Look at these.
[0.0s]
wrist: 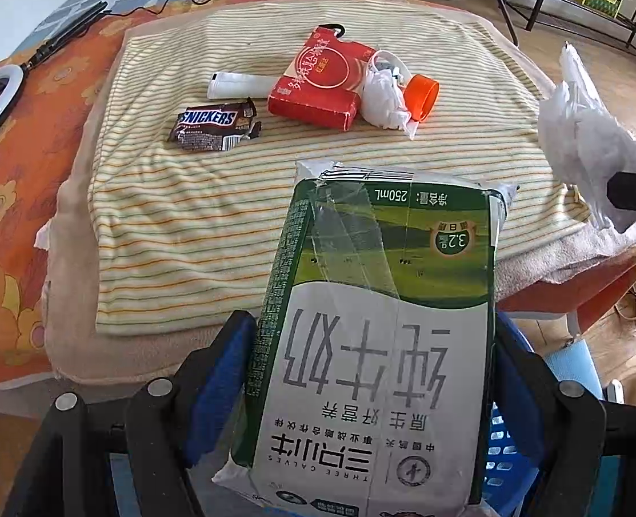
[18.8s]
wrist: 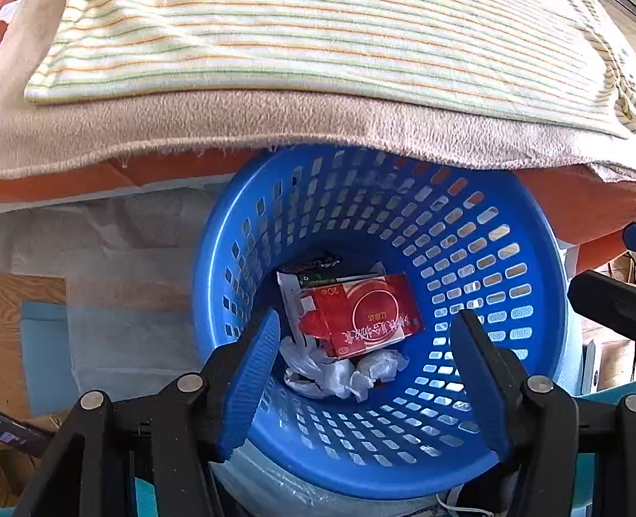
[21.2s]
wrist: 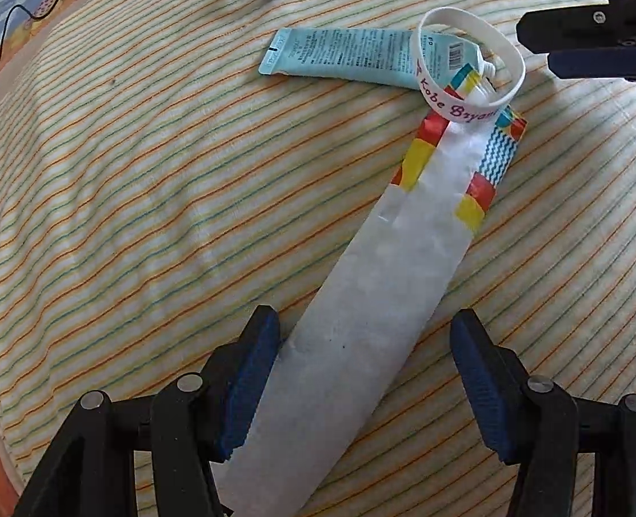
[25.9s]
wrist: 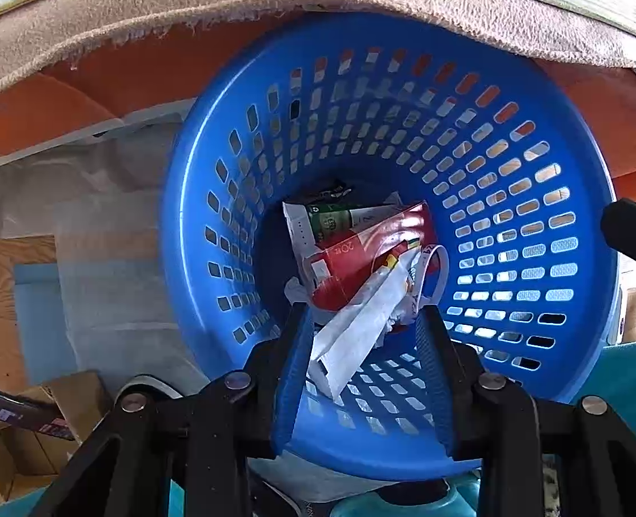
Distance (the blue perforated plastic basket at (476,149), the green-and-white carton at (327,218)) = 15 centimetres.
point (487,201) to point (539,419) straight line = 24 centimetres.
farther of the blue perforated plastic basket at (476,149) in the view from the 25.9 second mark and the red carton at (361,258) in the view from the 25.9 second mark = The red carton.
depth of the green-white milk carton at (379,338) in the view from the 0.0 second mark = 9 centimetres.
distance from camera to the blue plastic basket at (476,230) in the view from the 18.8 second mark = 28 centimetres.
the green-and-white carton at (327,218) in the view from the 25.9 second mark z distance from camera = 34 centimetres.
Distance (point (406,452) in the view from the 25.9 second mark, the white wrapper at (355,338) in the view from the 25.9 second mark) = 9 centimetres.
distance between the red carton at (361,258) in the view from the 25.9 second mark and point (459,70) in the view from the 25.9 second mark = 18 centimetres.
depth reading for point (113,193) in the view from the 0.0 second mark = 25 centimetres.
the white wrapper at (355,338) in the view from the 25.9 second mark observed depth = 22 centimetres.
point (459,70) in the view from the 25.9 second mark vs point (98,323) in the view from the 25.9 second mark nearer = Point (459,70) in the view from the 25.9 second mark.
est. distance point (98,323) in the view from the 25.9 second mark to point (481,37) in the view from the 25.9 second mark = 44 centimetres.
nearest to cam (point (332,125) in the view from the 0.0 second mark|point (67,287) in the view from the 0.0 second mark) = Point (67,287) in the view from the 0.0 second mark.
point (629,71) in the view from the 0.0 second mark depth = 130 centimetres.
